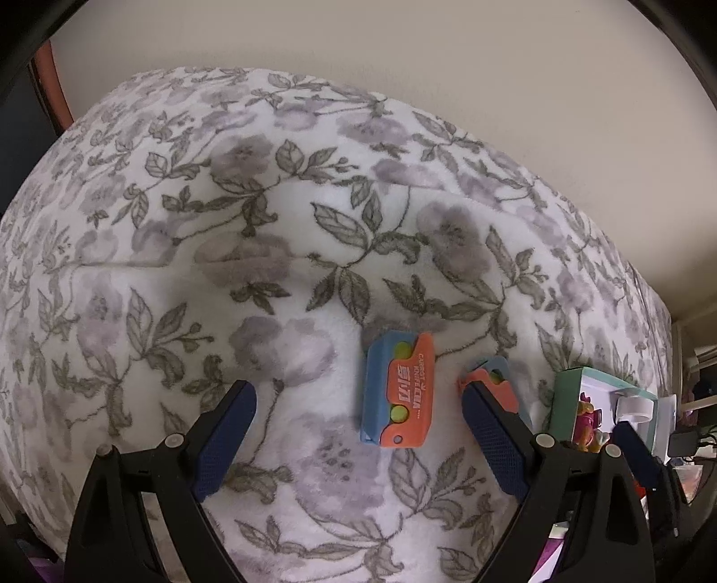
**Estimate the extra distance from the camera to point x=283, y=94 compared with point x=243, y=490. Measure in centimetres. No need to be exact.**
12 centimeters

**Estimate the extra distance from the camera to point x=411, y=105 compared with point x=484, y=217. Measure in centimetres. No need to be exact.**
6 centimeters

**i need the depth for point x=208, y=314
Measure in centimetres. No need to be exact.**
16 centimeters

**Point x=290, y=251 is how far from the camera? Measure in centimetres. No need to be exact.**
19 centimeters

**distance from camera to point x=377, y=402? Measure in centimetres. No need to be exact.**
15 centimeters

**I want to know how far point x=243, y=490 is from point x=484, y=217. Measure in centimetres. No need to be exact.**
29 centimeters

